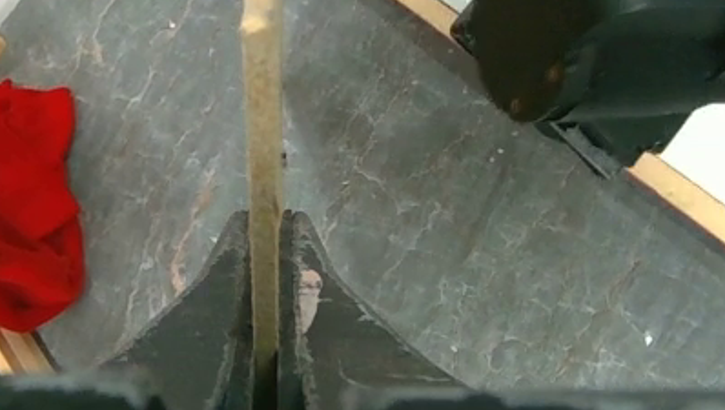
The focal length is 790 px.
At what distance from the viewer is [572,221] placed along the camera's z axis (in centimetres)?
47.3

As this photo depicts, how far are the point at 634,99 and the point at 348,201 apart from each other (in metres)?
0.311

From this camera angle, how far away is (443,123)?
0.506 metres

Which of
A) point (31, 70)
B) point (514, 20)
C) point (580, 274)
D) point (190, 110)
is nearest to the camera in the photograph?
point (514, 20)

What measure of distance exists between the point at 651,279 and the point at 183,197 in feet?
1.027

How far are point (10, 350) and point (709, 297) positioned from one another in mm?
461

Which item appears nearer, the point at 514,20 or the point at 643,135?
the point at 514,20

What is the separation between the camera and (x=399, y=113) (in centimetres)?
51.7

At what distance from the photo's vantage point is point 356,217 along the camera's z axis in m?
0.520

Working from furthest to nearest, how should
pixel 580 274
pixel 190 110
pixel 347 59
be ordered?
pixel 190 110, pixel 347 59, pixel 580 274

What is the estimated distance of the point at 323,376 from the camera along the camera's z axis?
75 mm

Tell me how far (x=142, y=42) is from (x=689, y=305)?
1.375 feet

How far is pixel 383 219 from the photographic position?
51.3 centimetres

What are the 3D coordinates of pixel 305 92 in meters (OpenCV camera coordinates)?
(-0.041, -0.079, 0.544)

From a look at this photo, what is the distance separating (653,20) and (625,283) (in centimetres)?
29.1

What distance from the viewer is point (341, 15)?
54.1 cm

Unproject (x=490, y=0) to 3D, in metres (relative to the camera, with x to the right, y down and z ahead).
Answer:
(0.037, -0.060, 0.231)

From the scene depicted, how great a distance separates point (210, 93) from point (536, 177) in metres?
0.242

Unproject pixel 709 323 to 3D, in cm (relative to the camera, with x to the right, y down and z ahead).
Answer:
(18.1, 6.1, 44.3)

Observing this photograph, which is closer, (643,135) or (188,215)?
(643,135)

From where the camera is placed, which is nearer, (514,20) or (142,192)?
(514,20)

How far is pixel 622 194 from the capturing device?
18.30 inches

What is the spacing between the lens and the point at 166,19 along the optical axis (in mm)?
594
